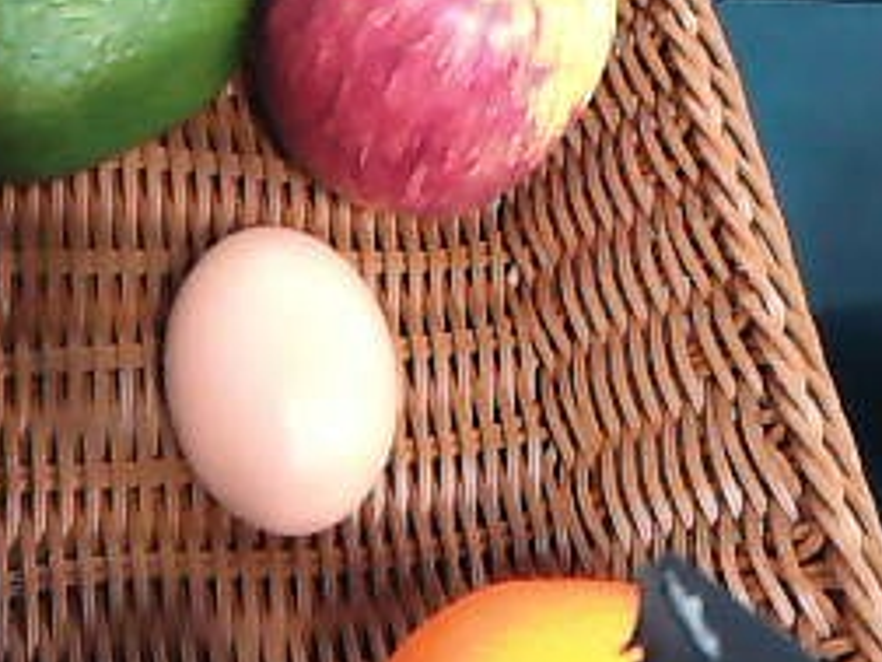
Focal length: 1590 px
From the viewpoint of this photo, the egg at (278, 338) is 29.6 cm away.
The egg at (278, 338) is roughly 4.4 cm across.
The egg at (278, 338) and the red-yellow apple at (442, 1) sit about 7.1 cm from each other.
